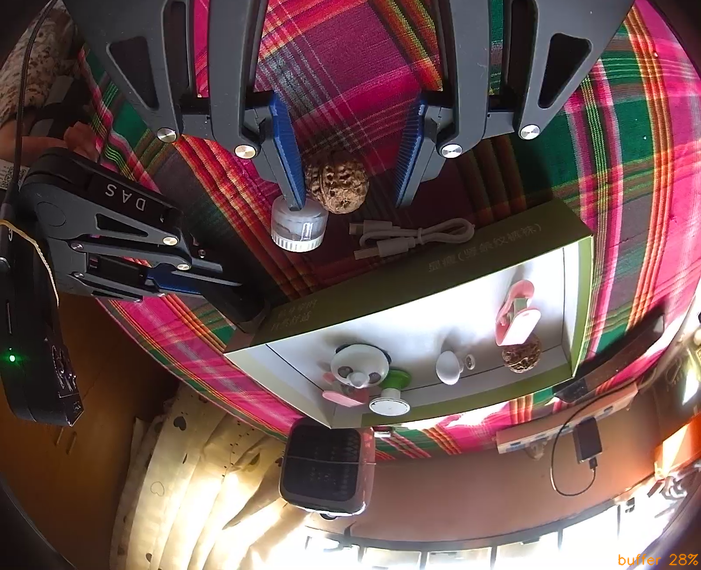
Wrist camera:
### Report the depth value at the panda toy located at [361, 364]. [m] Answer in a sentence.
Along the camera's viewing axis, the panda toy located at [361, 364] is 0.195 m out.

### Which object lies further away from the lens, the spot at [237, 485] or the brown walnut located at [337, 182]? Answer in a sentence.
Of the pair the spot at [237, 485] and the brown walnut located at [337, 182], the one farther out is the spot at [237, 485].

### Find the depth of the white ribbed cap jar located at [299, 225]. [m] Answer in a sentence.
The white ribbed cap jar located at [299, 225] is at a depth of 0.118 m.

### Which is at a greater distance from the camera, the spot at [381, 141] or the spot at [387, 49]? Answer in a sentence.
Depth comparison of the spot at [381, 141] and the spot at [387, 49]: the farther is the spot at [381, 141].

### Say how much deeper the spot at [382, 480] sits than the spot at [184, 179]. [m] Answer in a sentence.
The range offset of the spot at [382, 480] beyond the spot at [184, 179] is 0.322 m.

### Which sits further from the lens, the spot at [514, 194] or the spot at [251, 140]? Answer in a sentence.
Ranking the spot at [251, 140] and the spot at [514, 194] by depth, the farther comes out as the spot at [514, 194].

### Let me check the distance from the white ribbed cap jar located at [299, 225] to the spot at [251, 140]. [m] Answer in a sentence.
The white ribbed cap jar located at [299, 225] and the spot at [251, 140] are 0.051 m apart.

